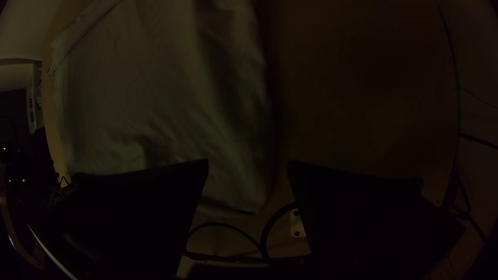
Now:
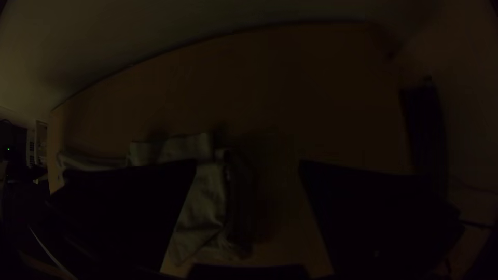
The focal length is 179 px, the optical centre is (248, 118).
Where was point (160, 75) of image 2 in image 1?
out of view
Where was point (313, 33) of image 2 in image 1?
out of view
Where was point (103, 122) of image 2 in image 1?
out of view
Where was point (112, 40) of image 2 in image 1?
out of view
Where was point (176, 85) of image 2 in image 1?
out of view
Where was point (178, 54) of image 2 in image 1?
out of view
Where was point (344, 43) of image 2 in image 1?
out of view
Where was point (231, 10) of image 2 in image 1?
out of view
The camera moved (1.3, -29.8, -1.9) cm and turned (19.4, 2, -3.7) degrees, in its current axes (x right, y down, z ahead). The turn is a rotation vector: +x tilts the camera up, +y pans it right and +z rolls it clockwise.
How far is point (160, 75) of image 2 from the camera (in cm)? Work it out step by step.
In image 1: out of view, so can't triangulate
Depth ≈ 31.3 cm
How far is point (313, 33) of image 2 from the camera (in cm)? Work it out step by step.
In image 1: out of view, so can't triangulate
Depth ≈ 28.4 cm
